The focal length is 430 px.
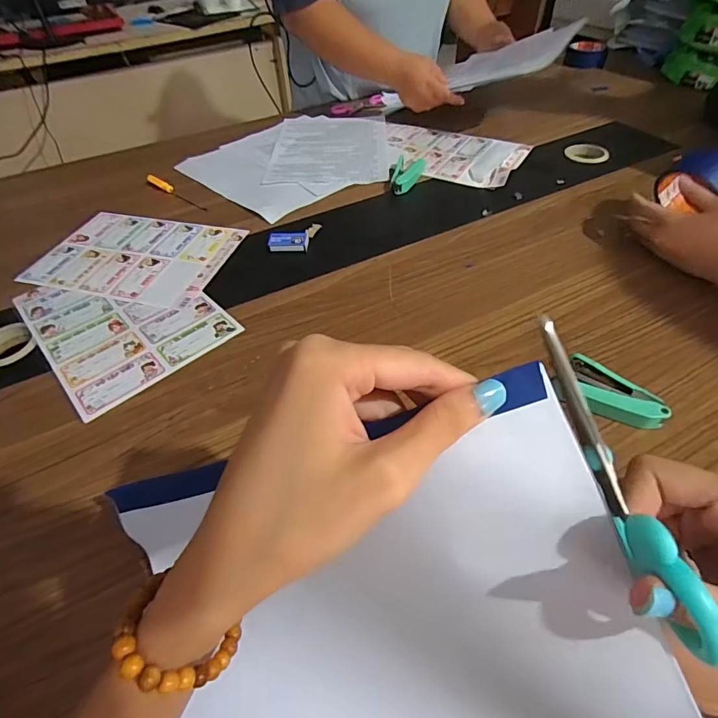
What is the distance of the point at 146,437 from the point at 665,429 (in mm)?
460

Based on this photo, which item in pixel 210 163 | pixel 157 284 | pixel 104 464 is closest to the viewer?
pixel 104 464

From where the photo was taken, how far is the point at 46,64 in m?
1.351

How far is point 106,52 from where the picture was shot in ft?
4.769

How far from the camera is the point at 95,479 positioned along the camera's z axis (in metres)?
0.372

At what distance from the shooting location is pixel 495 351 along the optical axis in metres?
0.451

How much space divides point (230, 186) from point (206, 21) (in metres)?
1.251

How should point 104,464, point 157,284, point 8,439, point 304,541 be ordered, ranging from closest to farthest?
point 304,541 → point 104,464 → point 8,439 → point 157,284

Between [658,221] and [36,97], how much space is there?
6.007 feet

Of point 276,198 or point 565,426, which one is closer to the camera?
point 565,426

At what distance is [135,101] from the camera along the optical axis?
1.574 meters

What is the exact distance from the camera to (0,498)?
1.170 ft

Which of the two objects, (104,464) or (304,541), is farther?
(104,464)

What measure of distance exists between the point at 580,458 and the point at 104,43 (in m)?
1.918

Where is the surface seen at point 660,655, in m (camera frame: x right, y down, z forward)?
(0.115, 0.113, 0.165)

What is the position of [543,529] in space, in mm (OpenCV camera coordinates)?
(69, 64, 164)

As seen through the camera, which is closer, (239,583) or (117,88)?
(239,583)

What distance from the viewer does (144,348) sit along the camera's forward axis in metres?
0.480

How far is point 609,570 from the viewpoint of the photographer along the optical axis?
0.526ft

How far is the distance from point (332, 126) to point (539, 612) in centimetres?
91.1

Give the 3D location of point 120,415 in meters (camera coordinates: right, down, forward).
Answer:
(-0.230, 0.054, 0.418)

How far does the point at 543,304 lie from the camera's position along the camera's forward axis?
496mm

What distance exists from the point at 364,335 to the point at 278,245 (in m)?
0.211
